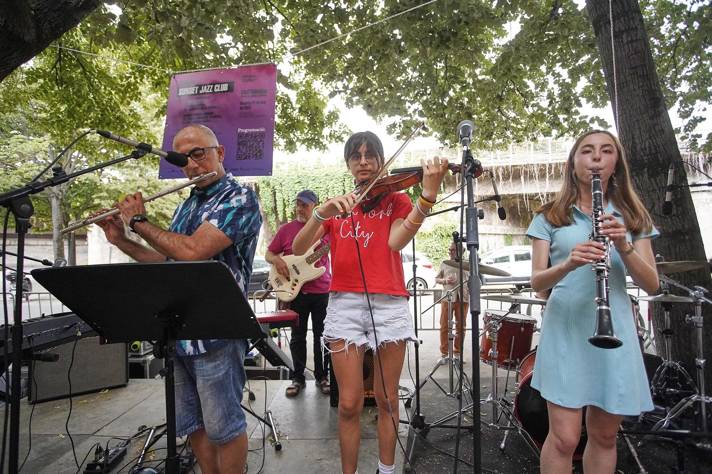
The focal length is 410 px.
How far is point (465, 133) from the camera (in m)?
1.73
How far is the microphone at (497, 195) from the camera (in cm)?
244.3
